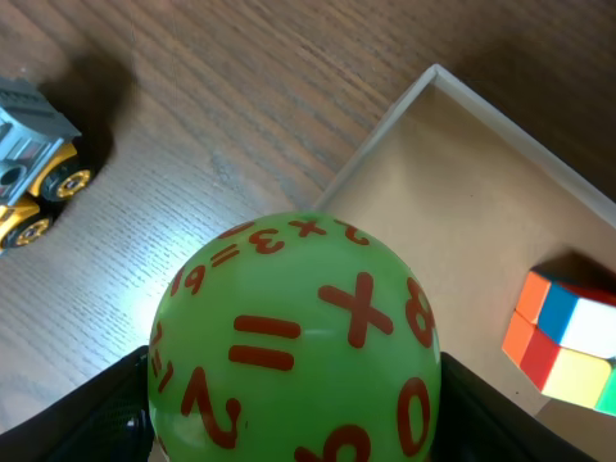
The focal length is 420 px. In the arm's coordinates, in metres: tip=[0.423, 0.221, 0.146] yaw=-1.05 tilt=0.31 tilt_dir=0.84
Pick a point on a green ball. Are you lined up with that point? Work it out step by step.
Green ball: pixel (293, 376)
Going straight down, the gripper lands at: (290, 382)
Gap right in the picture ≈ 0.003 m
Gap up in the picture ≈ 0.014 m
Picture right, in the arm's axes = (cos(yaw), sin(yaw)) = (cos(-1.05), sin(-1.05)) = (0.498, -0.867)
Picture up, in the arm's axes = (-sin(yaw), cos(yaw)) = (0.867, 0.498)
Move = gap right * picture right + gap up * picture up = 0.003 * (0.498, -0.867) + 0.014 * (0.867, 0.498) = (0.014, 0.004) m
Target = tip + move = (0.423, 0.221) + (0.014, 0.004) = (0.437, 0.225) m
Length of the move = sqrt(0.014^2 + 0.004^2) = 0.015 m
Lined up (within 0.02 m)? 0.015 < 0.02, so yes
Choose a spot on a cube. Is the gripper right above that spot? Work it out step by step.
Cube: pixel (596, 348)
Going straight down, the gripper lands at: (290, 382)
Gap right in the picture ≈ 0.128 m
Gap up in the picture ≈ -0.031 m (as if seen from straight overhead; perspective puts the point's pixel above the landing spot)
Picture right, in the arm's axes = (cos(yaw), sin(yaw)) = (cos(-1.05), sin(-1.05)) = (0.498, -0.867)
Picture up, in the arm's axes = (-sin(yaw), cos(yaw)) = (0.867, 0.498)
Move = gap right * picture right + gap up * picture up = 0.128 * (0.498, -0.867) + (-0.031) * (0.867, 0.498) = (0.037, -0.126) m
Target = tip + move = (0.423, 0.221) + (0.037, -0.126) = (0.460, 0.095) m
Length of the move = sqrt(0.037^2 + (-0.126)^2) = 0.131 m
Lined up (within 0.02 m)? 0.131 >= 0.02, so no
